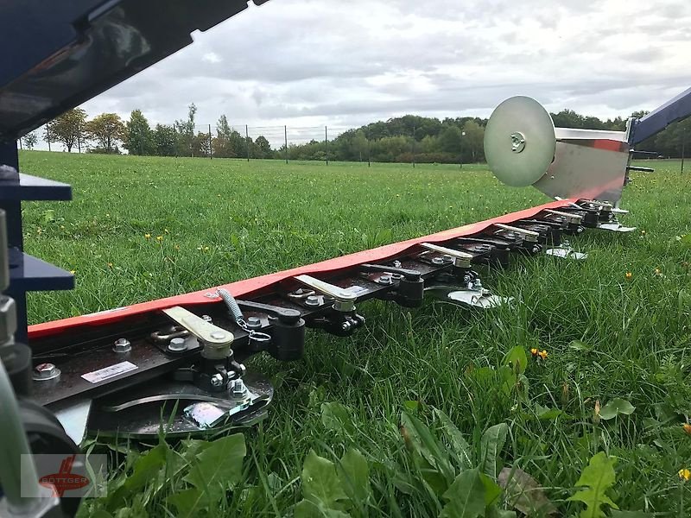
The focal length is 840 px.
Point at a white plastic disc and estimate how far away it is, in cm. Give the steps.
Location: (519, 142)
Edges: (517, 186), (522, 96)
Span in the image = √((522 − 517)² + (186 − 96)²) = 90 px
True span ≈ 38.0 cm
Distance = focal length × true span ÷ span in the image = 840 × 38.0 ÷ 90 = 354.7 cm
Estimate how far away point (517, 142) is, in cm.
349.5
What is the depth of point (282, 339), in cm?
202.1
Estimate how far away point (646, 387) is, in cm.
224.0
